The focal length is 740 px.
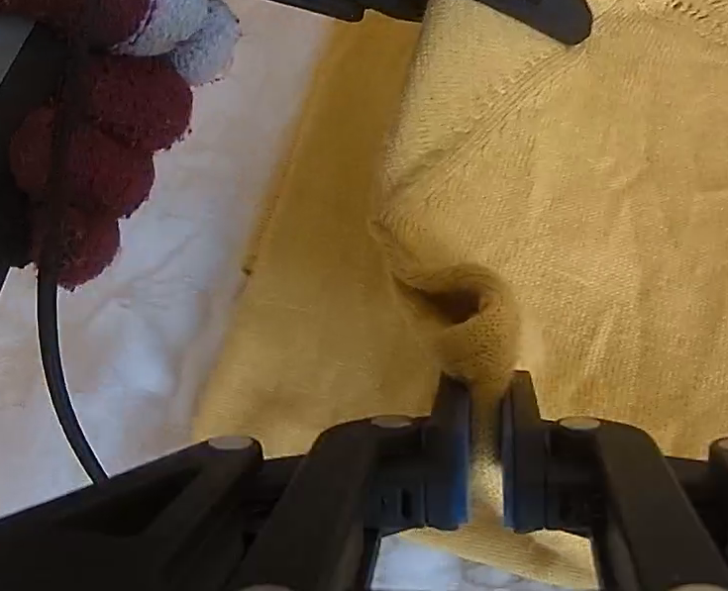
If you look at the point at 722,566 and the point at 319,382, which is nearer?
the point at 722,566

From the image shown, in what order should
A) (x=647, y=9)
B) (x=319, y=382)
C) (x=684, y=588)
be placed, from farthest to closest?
(x=319, y=382)
(x=647, y=9)
(x=684, y=588)

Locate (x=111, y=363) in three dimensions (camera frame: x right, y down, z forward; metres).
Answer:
(-0.109, 0.031, 0.302)

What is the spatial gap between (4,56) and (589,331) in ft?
0.495

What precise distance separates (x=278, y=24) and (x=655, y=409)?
0.932 feet

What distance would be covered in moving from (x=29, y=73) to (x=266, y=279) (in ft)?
0.516

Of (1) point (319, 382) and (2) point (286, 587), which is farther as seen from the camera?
(1) point (319, 382)

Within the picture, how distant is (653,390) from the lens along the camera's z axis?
0.555 ft

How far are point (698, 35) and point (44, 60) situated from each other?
18.9cm

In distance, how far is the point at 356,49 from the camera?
0.321 m

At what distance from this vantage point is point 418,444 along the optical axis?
0.106 meters

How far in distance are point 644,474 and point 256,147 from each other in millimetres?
274

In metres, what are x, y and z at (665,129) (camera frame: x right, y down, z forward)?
(0.086, -0.047, 0.193)

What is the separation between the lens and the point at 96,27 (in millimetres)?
138

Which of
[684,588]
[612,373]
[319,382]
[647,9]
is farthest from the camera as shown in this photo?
[319,382]

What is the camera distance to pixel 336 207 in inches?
11.45

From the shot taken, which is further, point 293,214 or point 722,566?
point 293,214

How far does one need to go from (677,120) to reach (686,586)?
0.168 metres

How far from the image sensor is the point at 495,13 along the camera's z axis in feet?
0.641

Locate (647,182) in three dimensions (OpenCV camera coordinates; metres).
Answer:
(0.078, -0.031, 0.190)

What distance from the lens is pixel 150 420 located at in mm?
282

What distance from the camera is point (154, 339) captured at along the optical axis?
0.983 ft

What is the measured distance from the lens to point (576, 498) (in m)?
0.098
